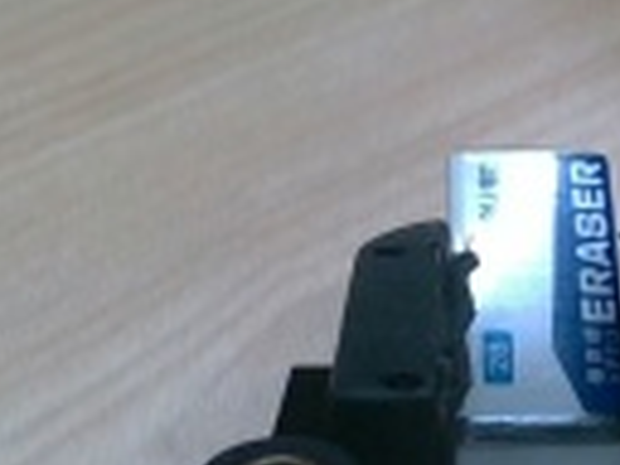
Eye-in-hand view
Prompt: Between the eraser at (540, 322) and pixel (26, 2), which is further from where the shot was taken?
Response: I'd go with pixel (26, 2).

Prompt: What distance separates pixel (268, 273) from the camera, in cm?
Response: It's about 14.5 cm away.

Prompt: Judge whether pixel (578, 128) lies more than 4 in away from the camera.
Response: Yep.

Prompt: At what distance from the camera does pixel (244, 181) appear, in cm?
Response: About 15.5 cm.

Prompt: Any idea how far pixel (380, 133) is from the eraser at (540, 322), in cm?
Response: The distance is about 6.4 cm.

